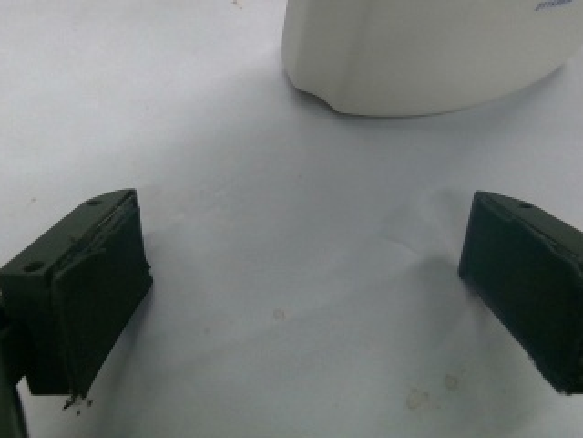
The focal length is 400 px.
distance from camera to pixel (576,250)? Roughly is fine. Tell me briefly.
7 cm from the camera.
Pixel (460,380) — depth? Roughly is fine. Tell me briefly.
It's 10 cm away.
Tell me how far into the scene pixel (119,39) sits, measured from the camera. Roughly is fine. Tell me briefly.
Its depth is about 14 cm.
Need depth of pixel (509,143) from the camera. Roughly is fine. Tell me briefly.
The camera is 12 cm from pixel (509,143).
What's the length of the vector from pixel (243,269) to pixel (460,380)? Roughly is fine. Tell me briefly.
The distance is about 6 cm.
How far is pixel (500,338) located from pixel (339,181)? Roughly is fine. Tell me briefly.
It's about 6 cm.
